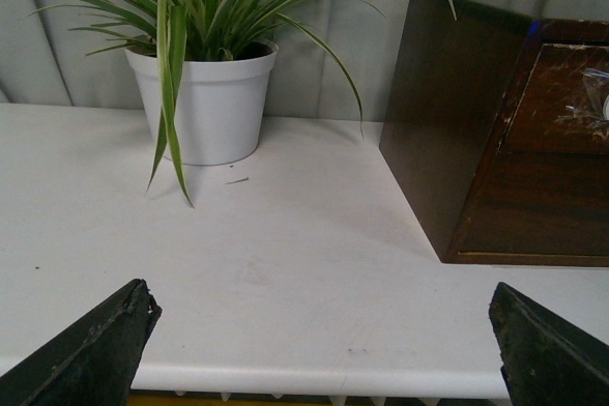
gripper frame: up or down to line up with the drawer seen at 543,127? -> Go down.
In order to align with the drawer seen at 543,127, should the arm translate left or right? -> Right!
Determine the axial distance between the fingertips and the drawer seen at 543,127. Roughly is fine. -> 23 cm or so.
